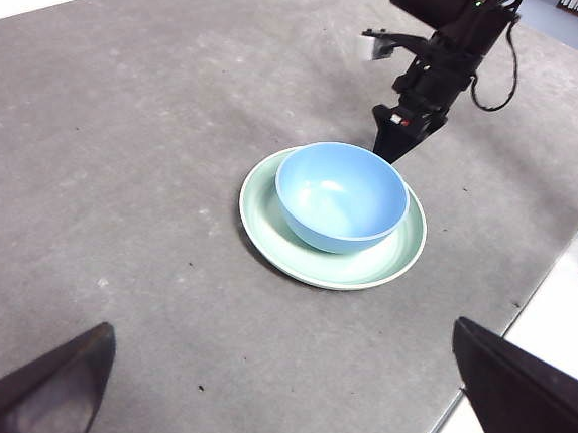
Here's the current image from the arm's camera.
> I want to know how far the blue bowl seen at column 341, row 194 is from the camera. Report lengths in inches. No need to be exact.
Approx. 21 inches.
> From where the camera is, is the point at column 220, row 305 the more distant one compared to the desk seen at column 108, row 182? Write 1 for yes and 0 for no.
0
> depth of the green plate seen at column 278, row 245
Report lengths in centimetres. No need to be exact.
Approx. 47 centimetres.
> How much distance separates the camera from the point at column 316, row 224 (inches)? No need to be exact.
Approx. 20 inches.
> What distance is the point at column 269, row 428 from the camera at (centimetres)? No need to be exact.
Approx. 36 centimetres.
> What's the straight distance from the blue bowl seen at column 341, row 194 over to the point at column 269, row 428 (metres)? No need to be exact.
Approx. 0.27 metres.
